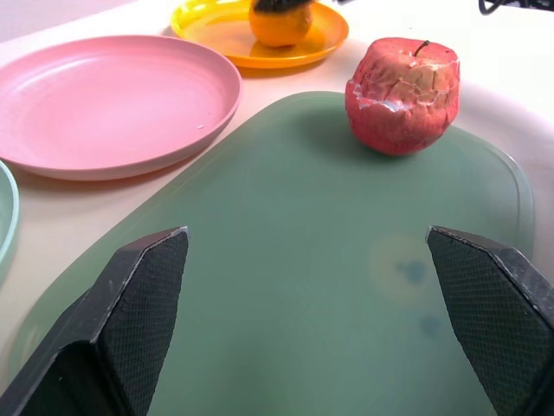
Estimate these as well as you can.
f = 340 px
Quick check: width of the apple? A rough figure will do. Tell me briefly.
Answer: It's about 7 cm across.
